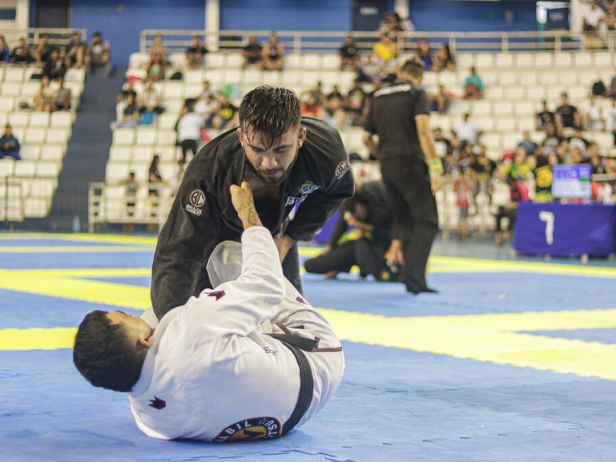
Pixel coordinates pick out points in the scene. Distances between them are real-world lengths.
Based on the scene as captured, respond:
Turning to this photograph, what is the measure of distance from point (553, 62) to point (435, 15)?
777cm

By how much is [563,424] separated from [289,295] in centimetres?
111

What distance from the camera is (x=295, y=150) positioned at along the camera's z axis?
3646 mm

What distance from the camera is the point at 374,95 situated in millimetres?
9172

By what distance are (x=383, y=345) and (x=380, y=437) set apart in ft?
7.71

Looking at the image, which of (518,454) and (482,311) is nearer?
(518,454)

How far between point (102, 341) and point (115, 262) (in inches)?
380

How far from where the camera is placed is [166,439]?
11.2 ft

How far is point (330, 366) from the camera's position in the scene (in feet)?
11.5

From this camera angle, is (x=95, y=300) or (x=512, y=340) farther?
(x=95, y=300)

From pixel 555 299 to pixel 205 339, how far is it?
19.9 ft

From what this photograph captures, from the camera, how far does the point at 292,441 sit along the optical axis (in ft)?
11.3

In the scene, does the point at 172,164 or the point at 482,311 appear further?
the point at 172,164

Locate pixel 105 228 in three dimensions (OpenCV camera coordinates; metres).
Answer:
(-4.29, -0.06, 21.81)

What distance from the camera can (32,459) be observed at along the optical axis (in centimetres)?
309

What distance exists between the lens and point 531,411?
3992 mm

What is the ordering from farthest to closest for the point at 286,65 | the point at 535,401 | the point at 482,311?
the point at 286,65 → the point at 482,311 → the point at 535,401

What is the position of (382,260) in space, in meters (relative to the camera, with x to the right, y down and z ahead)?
(0.75, 0.29, 10.38)

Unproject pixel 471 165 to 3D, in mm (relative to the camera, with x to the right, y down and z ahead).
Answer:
(3248, -1302, 20405)

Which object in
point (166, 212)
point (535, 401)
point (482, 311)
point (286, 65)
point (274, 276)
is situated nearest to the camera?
point (274, 276)

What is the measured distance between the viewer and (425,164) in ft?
28.9

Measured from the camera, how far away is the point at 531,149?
2086cm

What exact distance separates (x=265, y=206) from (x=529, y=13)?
29.9 m
